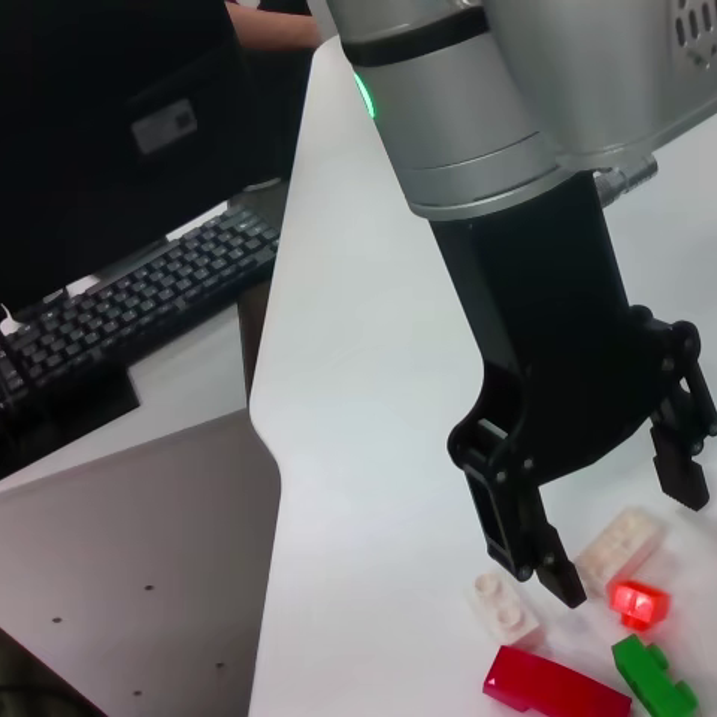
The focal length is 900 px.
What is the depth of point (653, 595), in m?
0.312
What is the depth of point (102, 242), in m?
0.783
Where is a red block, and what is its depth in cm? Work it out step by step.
Pixel: (640, 604)
Endpoints: (608, 594), (664, 617)
Apparent size = √((664 − 608)² + (617 − 594)²) = 61 px
Physical size ≈ 2.1 cm
Distance = focal length × physical size ÷ apparent size = 900 × 2.1 ÷ 61 = 31.0 cm
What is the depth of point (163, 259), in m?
0.913
